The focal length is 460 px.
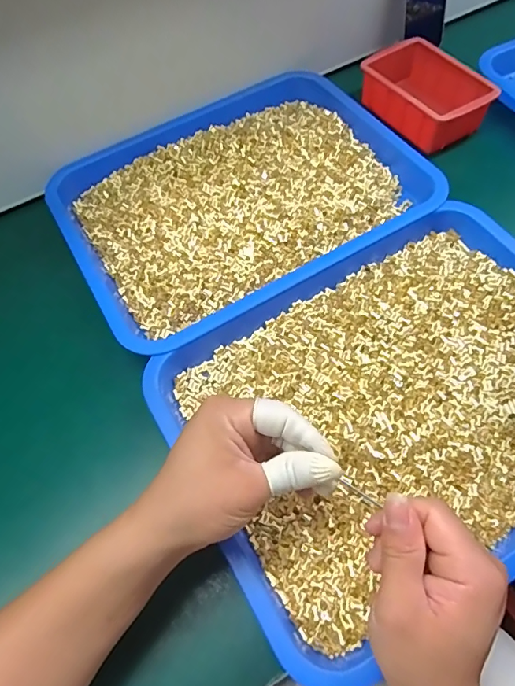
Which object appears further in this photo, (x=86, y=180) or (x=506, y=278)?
(x=86, y=180)

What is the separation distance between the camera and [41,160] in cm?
68.6

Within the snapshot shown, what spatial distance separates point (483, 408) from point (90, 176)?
0.497 meters

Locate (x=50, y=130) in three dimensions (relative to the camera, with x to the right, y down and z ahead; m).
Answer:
(-0.302, -0.308, 0.671)

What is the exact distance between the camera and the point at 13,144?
2.086ft

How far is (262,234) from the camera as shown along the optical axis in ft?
1.601

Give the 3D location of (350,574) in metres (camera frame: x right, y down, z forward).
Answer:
(0.069, 0.173, 0.345)

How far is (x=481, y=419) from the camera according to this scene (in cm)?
39.7

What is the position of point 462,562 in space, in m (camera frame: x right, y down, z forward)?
(0.113, 0.121, 0.254)

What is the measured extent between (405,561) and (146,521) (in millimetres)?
151

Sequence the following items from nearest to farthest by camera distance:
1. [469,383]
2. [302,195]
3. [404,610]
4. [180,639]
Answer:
[404,610] → [180,639] → [469,383] → [302,195]

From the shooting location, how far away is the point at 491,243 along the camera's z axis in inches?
18.11

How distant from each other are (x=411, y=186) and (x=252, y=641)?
0.477 metres

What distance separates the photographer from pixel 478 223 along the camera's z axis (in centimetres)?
46.3

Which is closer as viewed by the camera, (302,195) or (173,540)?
(173,540)

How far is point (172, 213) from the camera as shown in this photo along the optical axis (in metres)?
0.512

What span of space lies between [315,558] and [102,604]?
15.7 centimetres

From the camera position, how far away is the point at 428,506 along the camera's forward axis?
273mm

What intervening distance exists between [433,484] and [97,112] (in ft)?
2.289

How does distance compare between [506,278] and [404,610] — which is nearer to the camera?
[404,610]

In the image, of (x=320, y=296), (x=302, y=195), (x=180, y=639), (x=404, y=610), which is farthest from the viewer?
(x=302, y=195)

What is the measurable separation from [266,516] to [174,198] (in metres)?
0.356

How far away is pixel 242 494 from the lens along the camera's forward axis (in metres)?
0.270
